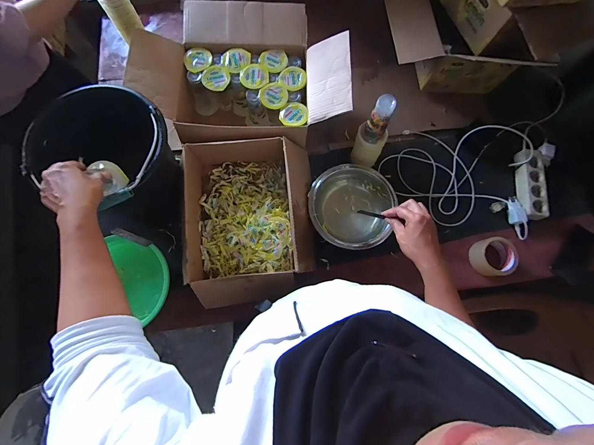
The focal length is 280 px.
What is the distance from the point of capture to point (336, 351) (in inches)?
9.75

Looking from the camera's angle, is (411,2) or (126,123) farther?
(411,2)

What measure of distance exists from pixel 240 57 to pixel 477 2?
605 millimetres

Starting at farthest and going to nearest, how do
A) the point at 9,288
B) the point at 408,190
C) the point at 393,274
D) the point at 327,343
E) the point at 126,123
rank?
1. the point at 9,288
2. the point at 408,190
3. the point at 393,274
4. the point at 126,123
5. the point at 327,343

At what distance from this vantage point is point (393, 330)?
0.270m

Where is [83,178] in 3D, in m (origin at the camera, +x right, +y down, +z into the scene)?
(-0.329, -0.068, 0.433)

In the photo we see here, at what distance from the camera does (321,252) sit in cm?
75.8

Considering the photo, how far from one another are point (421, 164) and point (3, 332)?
1760 millimetres

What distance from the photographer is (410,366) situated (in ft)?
0.780

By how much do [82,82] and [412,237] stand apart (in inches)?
40.28

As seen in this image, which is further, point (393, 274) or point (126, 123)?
point (393, 274)

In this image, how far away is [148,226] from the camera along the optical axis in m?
0.776

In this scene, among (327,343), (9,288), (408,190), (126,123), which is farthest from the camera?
(9,288)

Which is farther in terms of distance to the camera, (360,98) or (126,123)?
(360,98)

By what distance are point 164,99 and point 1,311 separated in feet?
4.174

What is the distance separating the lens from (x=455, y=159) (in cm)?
82.4

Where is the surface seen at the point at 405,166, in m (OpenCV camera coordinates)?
(0.317, -0.163, 0.818)

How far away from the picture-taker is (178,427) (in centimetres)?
23.1

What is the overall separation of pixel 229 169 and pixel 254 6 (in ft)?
1.407

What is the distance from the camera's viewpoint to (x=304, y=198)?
71.2 centimetres

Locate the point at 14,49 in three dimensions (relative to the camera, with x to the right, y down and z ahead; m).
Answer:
(-0.612, -0.375, 0.608)

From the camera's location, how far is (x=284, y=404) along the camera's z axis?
20.8 cm

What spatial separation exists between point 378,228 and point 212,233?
0.441 m
